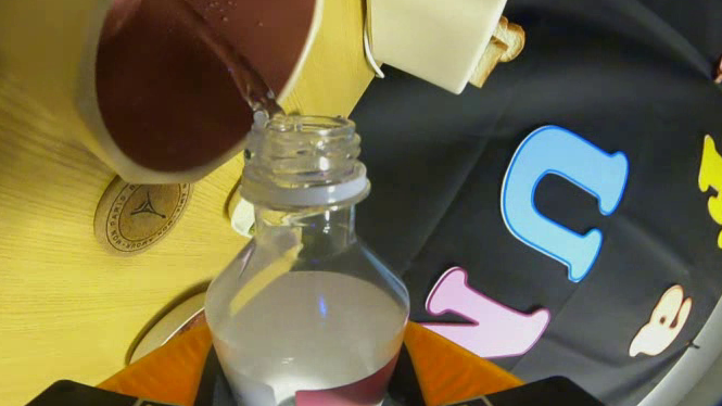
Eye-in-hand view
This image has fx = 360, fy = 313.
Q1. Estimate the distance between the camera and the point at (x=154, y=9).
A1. 0.096 metres

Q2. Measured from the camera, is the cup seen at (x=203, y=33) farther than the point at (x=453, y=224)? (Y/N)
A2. N

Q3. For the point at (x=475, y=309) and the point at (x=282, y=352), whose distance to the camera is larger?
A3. the point at (x=475, y=309)

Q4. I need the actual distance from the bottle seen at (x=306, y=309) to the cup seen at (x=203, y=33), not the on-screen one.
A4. 0.105 metres

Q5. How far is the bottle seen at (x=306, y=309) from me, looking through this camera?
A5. 0.086 metres

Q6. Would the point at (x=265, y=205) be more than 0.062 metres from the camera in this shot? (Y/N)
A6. Y

